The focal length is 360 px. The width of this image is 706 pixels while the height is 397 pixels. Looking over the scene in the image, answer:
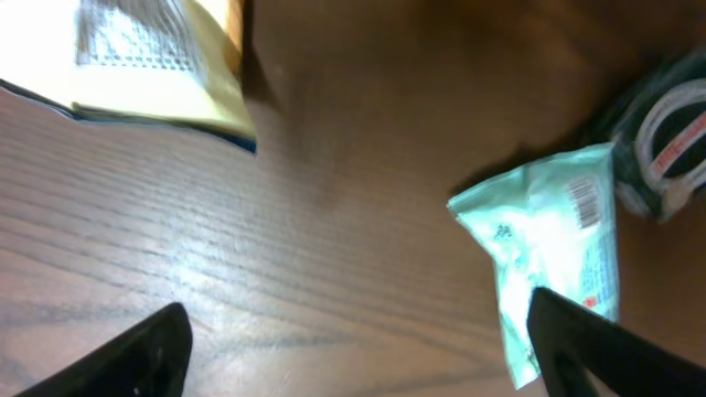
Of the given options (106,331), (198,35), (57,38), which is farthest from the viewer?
(106,331)

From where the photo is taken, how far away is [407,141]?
0.179 meters

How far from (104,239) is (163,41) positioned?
0.338ft

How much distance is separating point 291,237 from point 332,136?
5.5cm

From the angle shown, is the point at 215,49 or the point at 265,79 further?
the point at 265,79

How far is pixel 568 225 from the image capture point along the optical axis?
17.4 centimetres

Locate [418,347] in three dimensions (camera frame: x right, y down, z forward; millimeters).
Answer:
(41, 89, 211)

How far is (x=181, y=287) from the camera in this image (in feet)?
0.586

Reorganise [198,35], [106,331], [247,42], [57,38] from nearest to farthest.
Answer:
[57,38]
[198,35]
[247,42]
[106,331]

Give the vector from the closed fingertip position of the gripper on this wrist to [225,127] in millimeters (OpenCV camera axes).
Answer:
(-46, -61, 37)

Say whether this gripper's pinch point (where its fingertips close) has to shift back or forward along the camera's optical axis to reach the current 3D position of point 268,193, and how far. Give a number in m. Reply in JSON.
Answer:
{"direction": "forward", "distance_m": 0.079}

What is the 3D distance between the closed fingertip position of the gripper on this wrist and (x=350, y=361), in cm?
12.6

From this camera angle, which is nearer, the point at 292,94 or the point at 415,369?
the point at 292,94

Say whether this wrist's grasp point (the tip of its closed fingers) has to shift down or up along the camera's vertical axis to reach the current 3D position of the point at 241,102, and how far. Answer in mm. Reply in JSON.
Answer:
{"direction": "up", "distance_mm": 72}

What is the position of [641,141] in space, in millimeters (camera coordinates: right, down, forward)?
(142, -27, 173)

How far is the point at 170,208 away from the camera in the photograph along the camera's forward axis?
0.551 feet

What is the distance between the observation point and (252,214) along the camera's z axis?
6.90 inches

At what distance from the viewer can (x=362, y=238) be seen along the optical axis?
0.616 feet

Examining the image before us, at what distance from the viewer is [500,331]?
0.218 m

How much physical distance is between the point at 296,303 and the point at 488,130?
0.445 feet

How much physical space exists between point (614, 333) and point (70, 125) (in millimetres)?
199

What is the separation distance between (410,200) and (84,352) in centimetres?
18.3

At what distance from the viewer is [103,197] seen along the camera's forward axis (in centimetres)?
16.2

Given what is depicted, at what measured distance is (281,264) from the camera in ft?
0.604

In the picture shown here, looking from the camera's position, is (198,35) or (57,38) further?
(198,35)

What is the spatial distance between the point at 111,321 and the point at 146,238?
1.90 inches

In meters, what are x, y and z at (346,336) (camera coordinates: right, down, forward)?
(-0.002, 0.079, 0.201)
